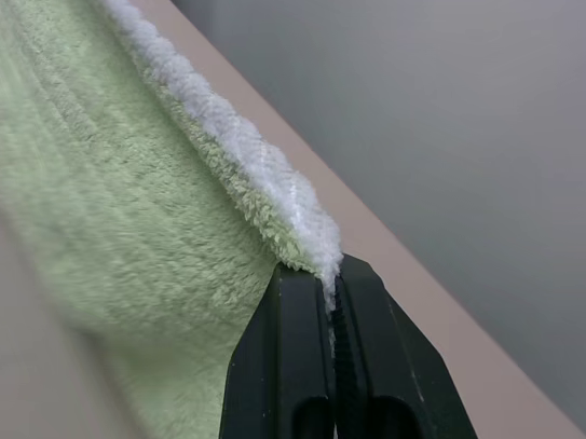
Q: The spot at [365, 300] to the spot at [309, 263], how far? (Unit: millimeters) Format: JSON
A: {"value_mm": 14}
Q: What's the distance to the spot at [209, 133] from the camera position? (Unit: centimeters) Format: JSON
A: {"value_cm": 9.6}
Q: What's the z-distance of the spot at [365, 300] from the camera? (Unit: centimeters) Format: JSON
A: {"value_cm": 7.5}
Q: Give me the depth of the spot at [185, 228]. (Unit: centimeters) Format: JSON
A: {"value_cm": 10.7}
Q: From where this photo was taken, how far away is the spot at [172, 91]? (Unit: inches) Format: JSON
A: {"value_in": 4.1}
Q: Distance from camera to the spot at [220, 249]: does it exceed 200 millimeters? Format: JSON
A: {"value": false}
